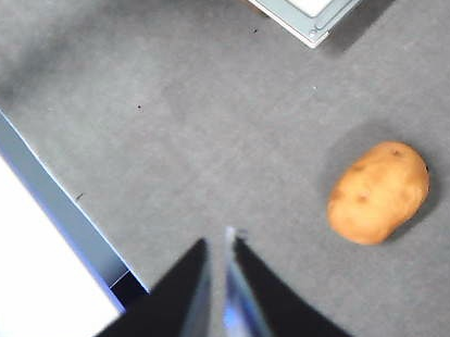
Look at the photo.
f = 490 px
(1) How long is the orange-brown potato physically? Answer in centimetres. Return JSON.
Solution: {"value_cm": 8.9}
(2) I'm curious how wide the orange-brown potato is. Answer in centimetres. Return JSON.
Solution: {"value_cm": 5.9}
(3) How far does the orange-brown potato lie from the point of view of this shot? Answer in centimetres. Return JSON.
Solution: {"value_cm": 37.9}
